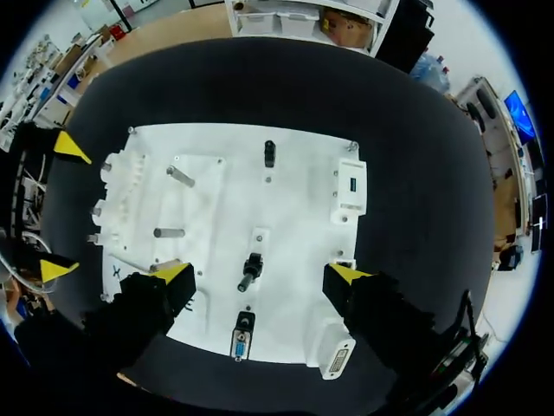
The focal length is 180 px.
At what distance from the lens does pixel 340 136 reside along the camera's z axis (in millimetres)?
188

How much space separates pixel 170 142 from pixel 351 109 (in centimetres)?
22.6

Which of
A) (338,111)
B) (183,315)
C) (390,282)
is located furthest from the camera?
(338,111)

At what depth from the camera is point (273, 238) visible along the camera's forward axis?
0.539 ft

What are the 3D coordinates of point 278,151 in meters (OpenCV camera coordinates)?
(0.011, -0.052, 0.180)

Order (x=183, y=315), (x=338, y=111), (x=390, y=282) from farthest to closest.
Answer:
1. (x=338, y=111)
2. (x=183, y=315)
3. (x=390, y=282)

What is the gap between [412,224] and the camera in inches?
6.57

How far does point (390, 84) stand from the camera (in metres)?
0.20

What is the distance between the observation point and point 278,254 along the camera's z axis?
0.531ft

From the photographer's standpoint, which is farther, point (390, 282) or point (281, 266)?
point (281, 266)

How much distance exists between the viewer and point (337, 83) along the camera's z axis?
20.3cm

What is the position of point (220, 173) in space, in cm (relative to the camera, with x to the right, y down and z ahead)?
(-4.6, -2.9, 17.3)

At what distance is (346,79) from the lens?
20.4 cm

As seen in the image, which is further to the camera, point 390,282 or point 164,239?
point 164,239

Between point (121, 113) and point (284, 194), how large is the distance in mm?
302

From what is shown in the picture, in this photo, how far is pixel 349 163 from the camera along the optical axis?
155 millimetres

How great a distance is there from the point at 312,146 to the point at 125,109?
0.30 m

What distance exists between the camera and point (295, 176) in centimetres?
17.4

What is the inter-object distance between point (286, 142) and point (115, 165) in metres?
0.19

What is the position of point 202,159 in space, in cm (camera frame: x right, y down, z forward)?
(-6.7, -4.5, 17.6)

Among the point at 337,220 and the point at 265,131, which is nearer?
the point at 337,220

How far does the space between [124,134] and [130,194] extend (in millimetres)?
115

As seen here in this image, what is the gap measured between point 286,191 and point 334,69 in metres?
0.21
